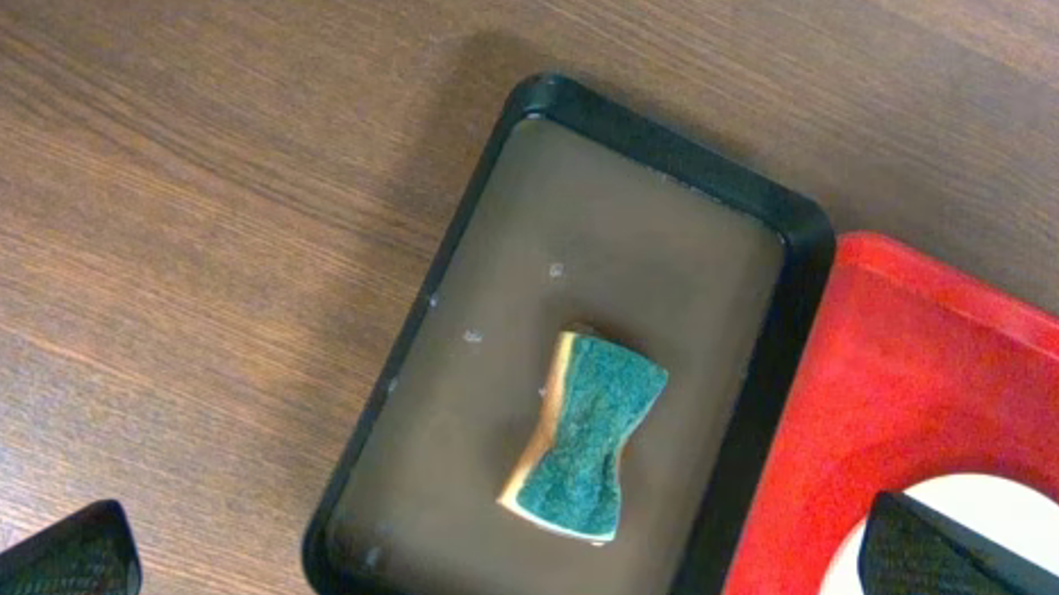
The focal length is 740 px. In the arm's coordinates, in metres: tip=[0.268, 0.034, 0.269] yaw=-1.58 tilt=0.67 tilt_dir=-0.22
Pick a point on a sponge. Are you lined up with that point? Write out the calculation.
Sponge: at (605, 380)
Spot straight below the gripper: (406, 455)
Offset right in the image: about 0.096 m
Offset up in the image: about 0.037 m
Image right, in the arm's axes = (cos(yaw), sin(yaw)) = (cos(-1.58), sin(-1.58)) = (-0.009, -1.000)
Image up, in the arm's axes = (-sin(yaw), cos(yaw)) = (1.000, -0.009)
Move = offset right * image right + offset up * image up = 0.096 * (-0.009, -1.000) + 0.037 * (1.000, -0.009) = (0.036, -0.096) m
Goal = tip + move = (0.268, 0.034) + (0.036, -0.096) = (0.304, -0.062) m
Distance to move = sqrt(0.036^2 + (-0.096)^2) = 0.103 m
Lined up (within 0.02 m)? 0.103 >= 0.02, so no
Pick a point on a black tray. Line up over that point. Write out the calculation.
Black tray: at (551, 96)
Spot straight below the gripper: (406, 455)
Offset right in the image: about 0.069 m
Offset up in the image: about 0.186 m
Image right, in the arm's axes = (cos(yaw), sin(yaw)) = (cos(-1.58), sin(-1.58)) = (-0.009, -1.000)
Image up, in the arm's axes = (-sin(yaw), cos(yaw)) = (1.000, -0.009)
Move = offset right * image right + offset up * image up = 0.069 * (-0.009, -1.000) + 0.186 * (1.000, -0.009) = (0.185, -0.071) m
Goal = tip + move = (0.268, 0.034) + (0.185, -0.071) = (0.453, -0.037) m
Distance to move = sqrt(0.185^2 + (-0.071)^2) = 0.198 m
Already lined up (within 0.02 m)? 0.198 >= 0.02, so no
